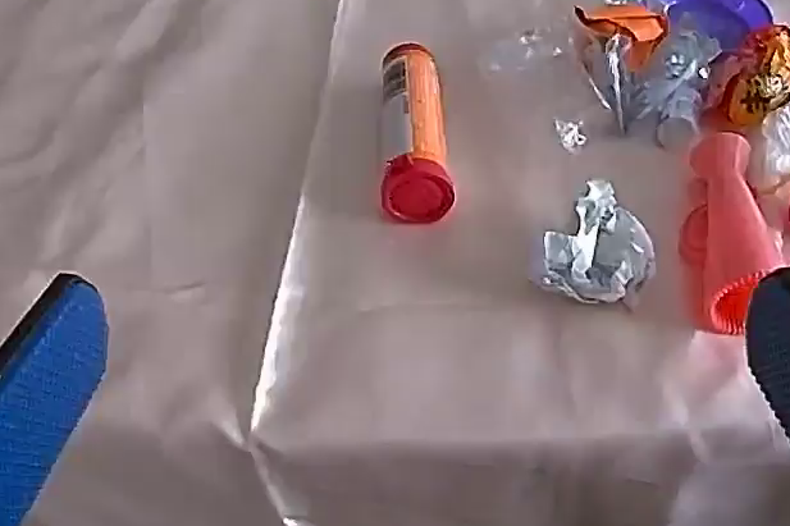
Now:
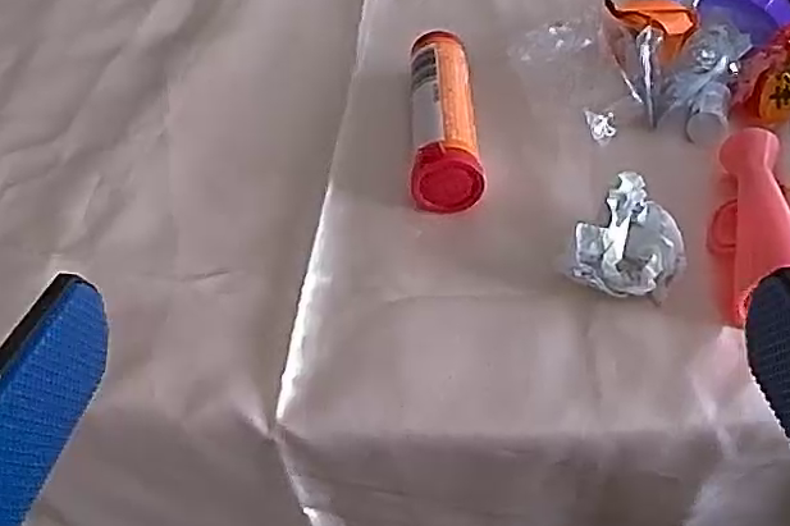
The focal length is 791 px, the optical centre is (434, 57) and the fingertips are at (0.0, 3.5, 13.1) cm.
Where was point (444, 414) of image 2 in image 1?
[421, 423]
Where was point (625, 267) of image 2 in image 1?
[595, 274]
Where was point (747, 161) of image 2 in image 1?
[718, 166]
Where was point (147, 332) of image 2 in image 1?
[127, 343]
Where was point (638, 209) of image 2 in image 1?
[607, 216]
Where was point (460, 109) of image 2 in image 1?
[429, 120]
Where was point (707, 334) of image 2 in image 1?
[679, 339]
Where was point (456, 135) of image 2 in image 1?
[425, 146]
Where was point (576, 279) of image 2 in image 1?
[546, 287]
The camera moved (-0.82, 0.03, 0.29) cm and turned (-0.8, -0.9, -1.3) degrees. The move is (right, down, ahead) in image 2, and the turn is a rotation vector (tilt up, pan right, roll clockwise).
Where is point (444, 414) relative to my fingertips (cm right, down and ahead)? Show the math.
Match in image 1: (421, 423)
Lens distortion: too large to triangulate
Estimated depth: about 25.9 cm
Right of the camera: about 0.4 cm
Down from the camera: about 12.6 cm
From the fingertips = (right, down, depth) - fingertips = (0.4, 12.6, 25.9) - (0.0, 3.5, 13.1) = (0.4, 9.1, 12.8) cm
Between the fingers? no
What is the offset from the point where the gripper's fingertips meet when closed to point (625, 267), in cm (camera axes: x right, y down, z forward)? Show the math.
Match in image 1: (595, 274)
Lens distortion: too large to triangulate
Estimated depth: about 29.1 cm
Right of the camera: about 7.4 cm
Down from the camera: about 8.1 cm
From the fingertips = (right, down, depth) - fingertips = (7.4, 8.1, 29.1) - (0.0, 3.5, 13.1) = (7.4, 4.6, 16.0) cm
Between the fingers? no
